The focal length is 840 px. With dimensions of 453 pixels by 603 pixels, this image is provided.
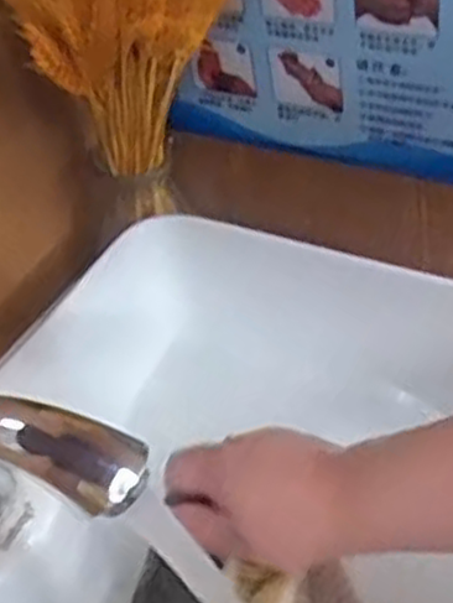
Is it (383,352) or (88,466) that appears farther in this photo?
(383,352)

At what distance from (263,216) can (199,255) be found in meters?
0.104

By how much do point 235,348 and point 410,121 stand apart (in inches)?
7.53

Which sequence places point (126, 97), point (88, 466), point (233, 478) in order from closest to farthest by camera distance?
point (88, 466)
point (233, 478)
point (126, 97)

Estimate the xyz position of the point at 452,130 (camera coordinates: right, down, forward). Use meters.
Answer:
(0.144, -0.109, 0.522)

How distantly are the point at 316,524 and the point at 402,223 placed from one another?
26.8 cm

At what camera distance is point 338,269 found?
53.3 cm

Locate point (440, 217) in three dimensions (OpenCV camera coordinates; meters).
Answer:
(0.148, -0.058, 0.572)

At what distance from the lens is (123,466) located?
322 mm

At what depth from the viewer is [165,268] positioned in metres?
0.575

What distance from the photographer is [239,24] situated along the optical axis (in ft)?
1.797

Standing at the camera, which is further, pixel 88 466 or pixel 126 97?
pixel 126 97

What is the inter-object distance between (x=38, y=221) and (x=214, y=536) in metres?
0.304

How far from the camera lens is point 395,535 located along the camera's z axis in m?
0.376

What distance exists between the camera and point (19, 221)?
0.624 m

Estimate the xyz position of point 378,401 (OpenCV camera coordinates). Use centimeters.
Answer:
(9.9, 6.4, 54.6)

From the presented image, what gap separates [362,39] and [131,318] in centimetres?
24.2

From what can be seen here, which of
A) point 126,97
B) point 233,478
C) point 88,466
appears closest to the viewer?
point 88,466

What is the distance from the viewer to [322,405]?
1.847 ft

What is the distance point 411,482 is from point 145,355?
0.866ft

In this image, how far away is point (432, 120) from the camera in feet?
1.727

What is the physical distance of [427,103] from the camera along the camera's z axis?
519 mm
